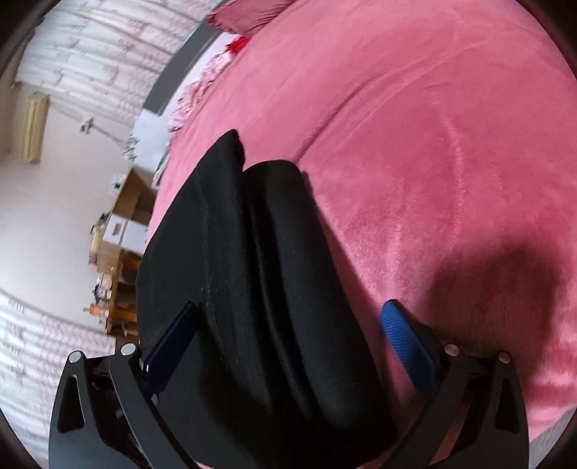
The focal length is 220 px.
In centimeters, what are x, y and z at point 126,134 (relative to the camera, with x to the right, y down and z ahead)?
(-149.8, -97.7, 146.3)

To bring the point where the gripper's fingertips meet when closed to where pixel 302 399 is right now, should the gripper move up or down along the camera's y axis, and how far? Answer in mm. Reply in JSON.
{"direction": "down", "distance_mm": 39}

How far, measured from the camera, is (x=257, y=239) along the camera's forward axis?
132 mm

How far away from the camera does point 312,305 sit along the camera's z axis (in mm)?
100

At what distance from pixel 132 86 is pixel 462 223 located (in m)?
2.12

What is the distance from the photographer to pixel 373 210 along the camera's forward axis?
0.11m

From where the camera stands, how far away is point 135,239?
4.676ft

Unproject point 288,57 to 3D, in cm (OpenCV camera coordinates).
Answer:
(-0.2, -30.8, 28.1)

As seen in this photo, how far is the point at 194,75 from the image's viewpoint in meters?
1.25

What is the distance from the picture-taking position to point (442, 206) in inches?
3.43

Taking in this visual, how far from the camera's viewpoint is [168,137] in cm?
157.7

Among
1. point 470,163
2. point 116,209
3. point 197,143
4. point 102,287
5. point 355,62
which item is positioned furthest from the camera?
point 116,209

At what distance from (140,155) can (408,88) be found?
2179 millimetres

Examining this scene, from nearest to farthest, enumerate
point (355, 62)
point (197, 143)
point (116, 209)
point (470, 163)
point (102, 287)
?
point (470, 163) → point (355, 62) → point (197, 143) → point (102, 287) → point (116, 209)

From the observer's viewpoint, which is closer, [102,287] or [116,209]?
[102,287]

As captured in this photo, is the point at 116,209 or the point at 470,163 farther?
the point at 116,209

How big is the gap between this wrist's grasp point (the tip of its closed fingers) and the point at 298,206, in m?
0.06

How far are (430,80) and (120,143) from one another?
2.34 metres

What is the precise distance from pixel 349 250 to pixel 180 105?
1.63 meters

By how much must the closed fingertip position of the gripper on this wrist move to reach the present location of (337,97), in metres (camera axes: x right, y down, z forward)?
(0.040, -0.160, 0.031)

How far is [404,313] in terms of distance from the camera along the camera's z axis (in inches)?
3.26

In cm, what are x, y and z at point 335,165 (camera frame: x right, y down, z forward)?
(3.1, -5.0, 14.0)

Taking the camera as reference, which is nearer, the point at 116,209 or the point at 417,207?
the point at 417,207

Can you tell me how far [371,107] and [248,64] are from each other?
0.58 meters

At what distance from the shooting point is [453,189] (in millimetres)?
84

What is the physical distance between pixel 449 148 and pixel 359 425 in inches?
5.55

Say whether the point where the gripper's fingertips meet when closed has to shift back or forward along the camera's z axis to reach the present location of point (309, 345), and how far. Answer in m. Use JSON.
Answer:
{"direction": "back", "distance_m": 0.037}
